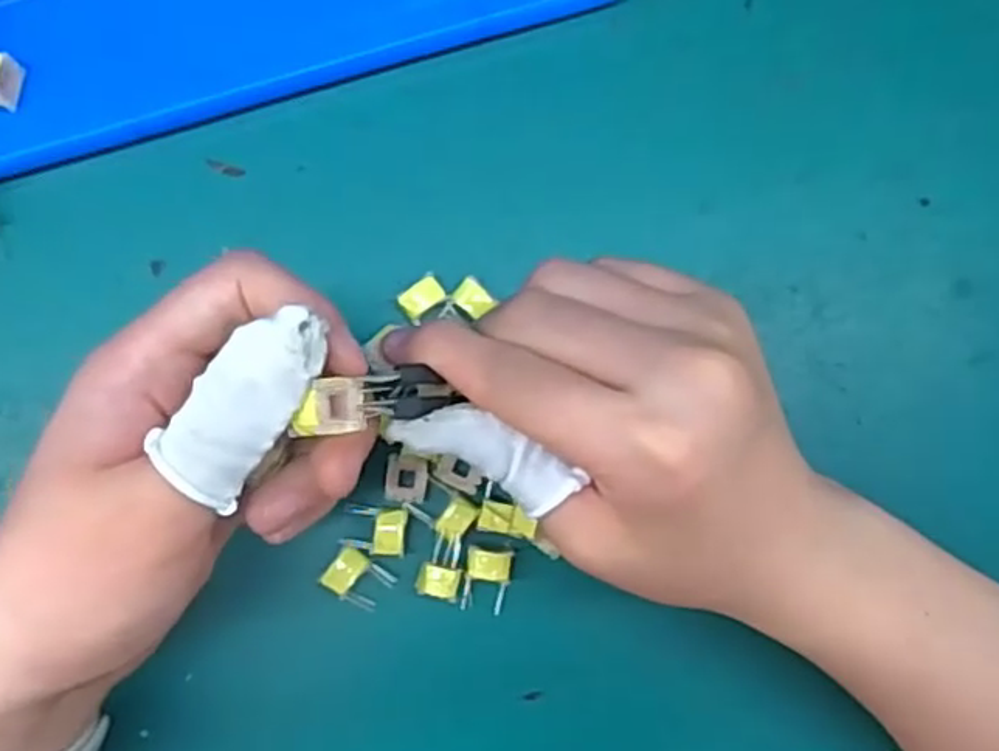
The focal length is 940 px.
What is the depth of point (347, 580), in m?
0.322
